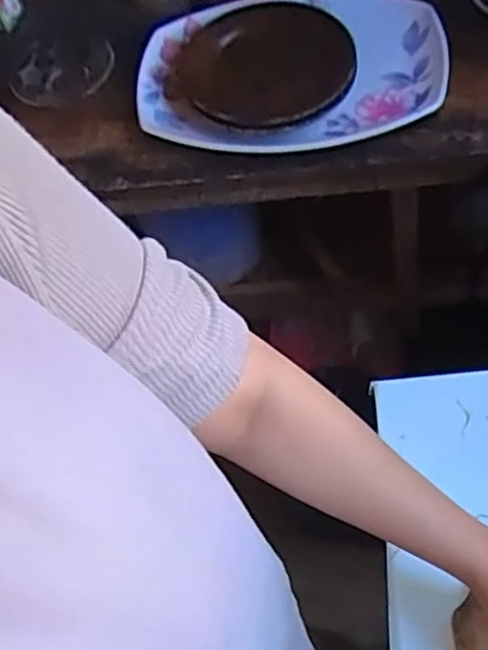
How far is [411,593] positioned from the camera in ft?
1.63

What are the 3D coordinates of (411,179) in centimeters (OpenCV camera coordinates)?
(20.0, -16.4, 78.2)

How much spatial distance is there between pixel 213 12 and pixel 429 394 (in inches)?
21.66

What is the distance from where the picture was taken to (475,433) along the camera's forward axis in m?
0.57

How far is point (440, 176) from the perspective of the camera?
30.24 inches

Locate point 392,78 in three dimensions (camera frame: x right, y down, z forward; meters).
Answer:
(0.179, -0.274, 0.806)

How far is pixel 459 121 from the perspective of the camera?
29.56 inches

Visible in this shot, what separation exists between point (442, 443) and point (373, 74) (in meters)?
0.46

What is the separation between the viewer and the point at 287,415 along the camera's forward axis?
398 millimetres

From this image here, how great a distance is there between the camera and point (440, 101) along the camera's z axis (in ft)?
2.45

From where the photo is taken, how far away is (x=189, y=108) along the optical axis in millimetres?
831

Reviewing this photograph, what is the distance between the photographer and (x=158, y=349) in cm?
33.6

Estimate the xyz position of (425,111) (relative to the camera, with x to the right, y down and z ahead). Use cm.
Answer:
(19.9, -22.0, 73.1)

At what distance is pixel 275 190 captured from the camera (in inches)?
32.09
